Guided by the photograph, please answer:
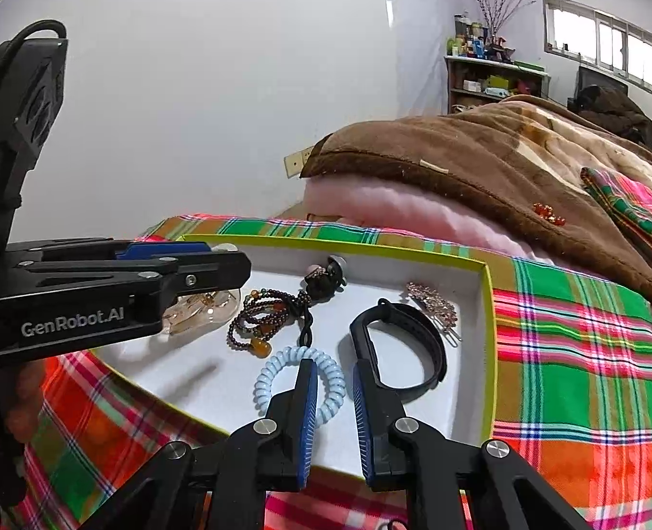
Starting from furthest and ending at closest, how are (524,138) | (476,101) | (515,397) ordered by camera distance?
(476,101)
(524,138)
(515,397)

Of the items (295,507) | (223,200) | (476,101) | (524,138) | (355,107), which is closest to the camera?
(295,507)

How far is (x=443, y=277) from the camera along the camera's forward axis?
204mm

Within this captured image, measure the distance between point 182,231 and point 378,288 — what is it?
261 millimetres

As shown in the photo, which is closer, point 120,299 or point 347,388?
point 120,299

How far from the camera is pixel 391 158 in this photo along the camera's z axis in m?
0.381

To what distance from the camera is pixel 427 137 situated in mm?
413

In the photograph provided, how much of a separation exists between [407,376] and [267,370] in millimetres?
87

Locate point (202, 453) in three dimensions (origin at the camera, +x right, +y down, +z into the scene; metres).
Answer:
(-0.035, 0.051, 0.064)

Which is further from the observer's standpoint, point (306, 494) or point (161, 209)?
point (161, 209)

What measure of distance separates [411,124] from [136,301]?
50.0 centimetres

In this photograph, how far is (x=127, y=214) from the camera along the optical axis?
0.751 metres

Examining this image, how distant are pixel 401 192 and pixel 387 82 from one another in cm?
132.0

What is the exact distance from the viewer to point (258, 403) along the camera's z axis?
0.162 metres

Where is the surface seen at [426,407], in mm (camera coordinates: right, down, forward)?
(57, 80, 147)

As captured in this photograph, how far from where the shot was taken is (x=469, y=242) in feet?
1.055

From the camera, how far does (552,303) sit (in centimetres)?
18.4

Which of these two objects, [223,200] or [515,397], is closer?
[515,397]

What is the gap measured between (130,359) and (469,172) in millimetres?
443

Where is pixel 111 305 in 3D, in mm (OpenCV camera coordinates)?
(-60, 10, 67)

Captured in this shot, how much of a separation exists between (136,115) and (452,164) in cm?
82.9

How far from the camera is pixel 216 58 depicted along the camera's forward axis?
0.739 meters

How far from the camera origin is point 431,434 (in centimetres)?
6.8
